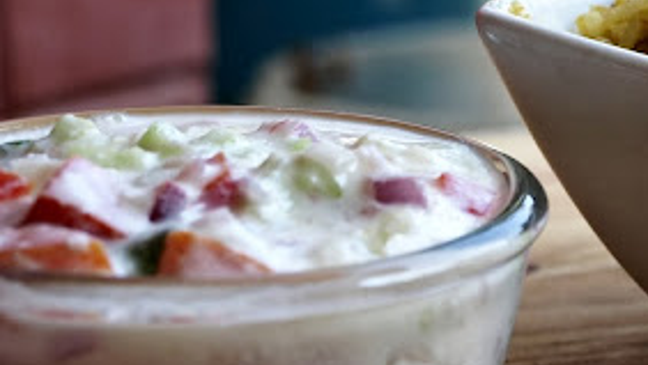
A grasp on the chopped tomato piece at (x=86, y=200) requires a jaw opening of about 1.1 centimeters.
From the viewpoint of this photo, the chopped tomato piece at (x=86, y=200) is 48.9 centimeters away.
